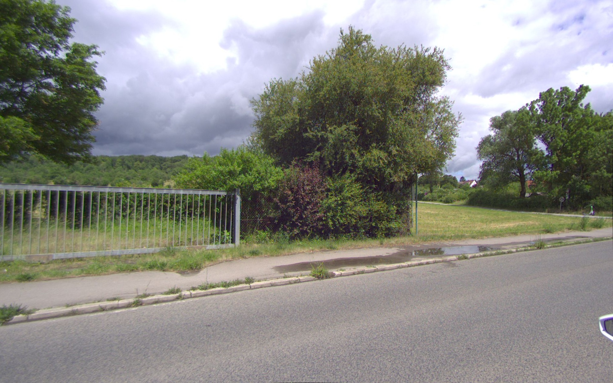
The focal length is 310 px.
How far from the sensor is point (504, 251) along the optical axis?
9.67 metres

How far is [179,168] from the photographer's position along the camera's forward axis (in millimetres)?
10141

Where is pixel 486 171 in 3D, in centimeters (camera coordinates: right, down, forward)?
(2931, -354, 5201)

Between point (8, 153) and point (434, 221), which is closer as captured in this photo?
point (8, 153)

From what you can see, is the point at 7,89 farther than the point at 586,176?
No

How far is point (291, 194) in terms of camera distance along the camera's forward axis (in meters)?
10.2

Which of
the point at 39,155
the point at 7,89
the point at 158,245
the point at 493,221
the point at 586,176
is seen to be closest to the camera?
the point at 158,245

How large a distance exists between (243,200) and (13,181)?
5.61 meters

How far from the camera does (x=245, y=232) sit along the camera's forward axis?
10.1 metres

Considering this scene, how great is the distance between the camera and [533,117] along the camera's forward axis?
1678 inches

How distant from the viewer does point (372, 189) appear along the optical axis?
1341 cm

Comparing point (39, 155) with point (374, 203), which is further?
point (39, 155)

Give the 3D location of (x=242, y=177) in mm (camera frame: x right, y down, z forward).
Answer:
(-2038, -474, 9658)

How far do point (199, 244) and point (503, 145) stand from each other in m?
54.0

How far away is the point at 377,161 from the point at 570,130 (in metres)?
45.0

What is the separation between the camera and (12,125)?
11.8 metres

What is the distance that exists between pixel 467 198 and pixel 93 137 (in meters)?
58.3

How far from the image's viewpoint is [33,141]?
14.9m

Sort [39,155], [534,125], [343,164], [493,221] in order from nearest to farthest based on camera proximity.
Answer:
[343,164] → [39,155] → [493,221] → [534,125]

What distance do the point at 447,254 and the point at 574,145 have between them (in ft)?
159

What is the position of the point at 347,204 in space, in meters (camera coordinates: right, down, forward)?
(1.30, 0.34, 10.46)

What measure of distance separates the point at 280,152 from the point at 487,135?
52.2 m

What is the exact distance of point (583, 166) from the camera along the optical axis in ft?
141
